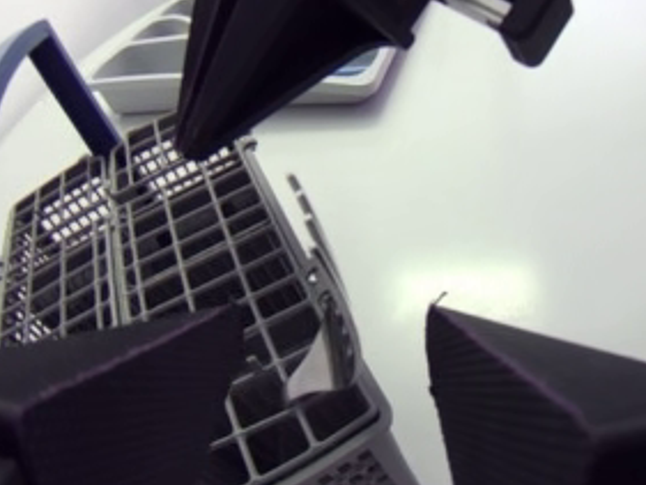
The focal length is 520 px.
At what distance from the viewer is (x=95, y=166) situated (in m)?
0.273

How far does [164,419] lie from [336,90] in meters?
0.383

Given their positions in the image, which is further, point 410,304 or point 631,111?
point 631,111

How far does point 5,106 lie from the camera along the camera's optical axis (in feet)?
2.262

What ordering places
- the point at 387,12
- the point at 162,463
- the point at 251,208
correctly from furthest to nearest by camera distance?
the point at 251,208
the point at 387,12
the point at 162,463

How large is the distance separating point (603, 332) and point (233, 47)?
0.233 m

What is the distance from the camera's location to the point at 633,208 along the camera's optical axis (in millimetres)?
293

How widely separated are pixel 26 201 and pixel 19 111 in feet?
1.876

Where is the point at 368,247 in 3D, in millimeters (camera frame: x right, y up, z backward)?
(30, -3, -341)

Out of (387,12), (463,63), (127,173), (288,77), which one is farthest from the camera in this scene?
(463,63)

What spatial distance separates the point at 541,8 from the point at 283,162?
0.334 m

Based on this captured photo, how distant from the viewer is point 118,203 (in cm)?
24.5

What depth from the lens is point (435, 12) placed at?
1.751 feet

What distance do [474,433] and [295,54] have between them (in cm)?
13.0

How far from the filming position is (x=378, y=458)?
6.17 inches

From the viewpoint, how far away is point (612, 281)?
10.55 inches

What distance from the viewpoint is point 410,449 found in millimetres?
246

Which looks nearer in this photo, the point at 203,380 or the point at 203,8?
the point at 203,380

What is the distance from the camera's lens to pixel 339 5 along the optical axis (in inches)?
6.33

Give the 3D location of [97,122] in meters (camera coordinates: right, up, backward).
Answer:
(-0.124, 0.062, -0.261)

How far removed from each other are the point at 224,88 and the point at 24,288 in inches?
5.99

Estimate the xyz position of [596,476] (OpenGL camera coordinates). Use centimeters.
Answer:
(2.5, -2.3, -4.0)

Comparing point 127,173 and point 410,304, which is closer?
point 127,173
